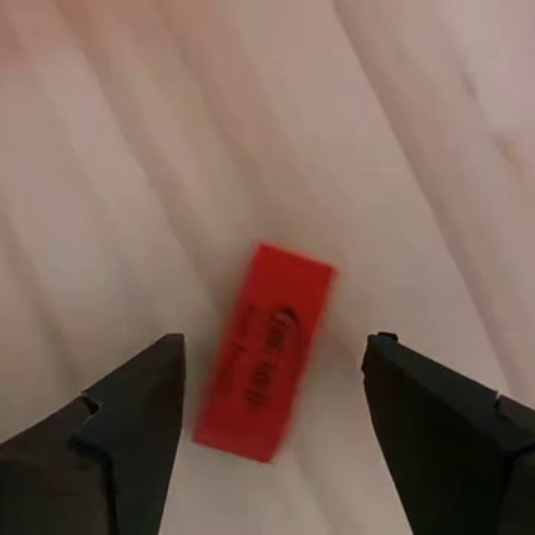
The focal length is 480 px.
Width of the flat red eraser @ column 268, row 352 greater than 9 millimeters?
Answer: Yes
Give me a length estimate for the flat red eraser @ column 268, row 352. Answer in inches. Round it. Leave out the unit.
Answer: 2
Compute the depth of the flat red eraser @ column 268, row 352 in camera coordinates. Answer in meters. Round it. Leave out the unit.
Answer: 0.11
